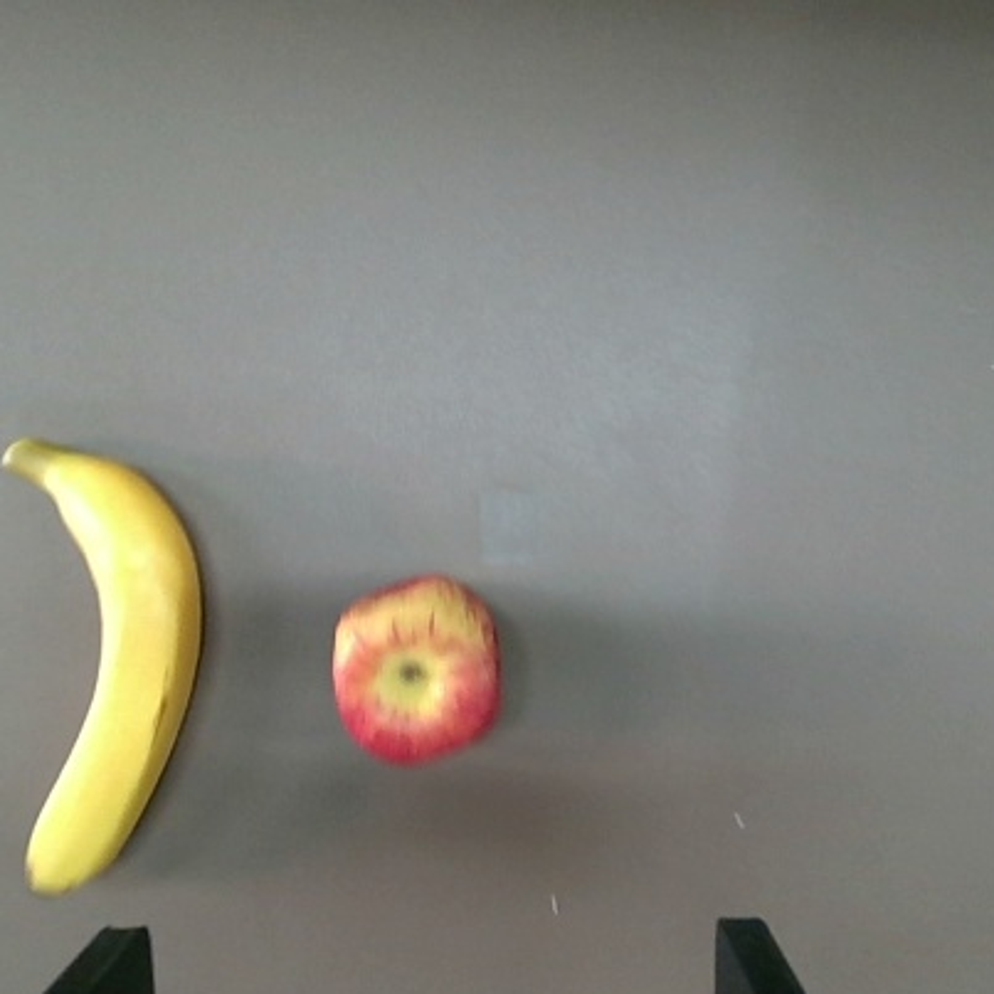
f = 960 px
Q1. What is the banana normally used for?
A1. It is normally peeled and eaten as food.

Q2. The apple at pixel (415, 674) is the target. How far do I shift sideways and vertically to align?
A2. left by 2.2 cm, then up by 1.1 cm

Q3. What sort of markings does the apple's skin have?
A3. Red streaks and blush over yellow

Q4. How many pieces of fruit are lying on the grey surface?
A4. Two pieces of fruit

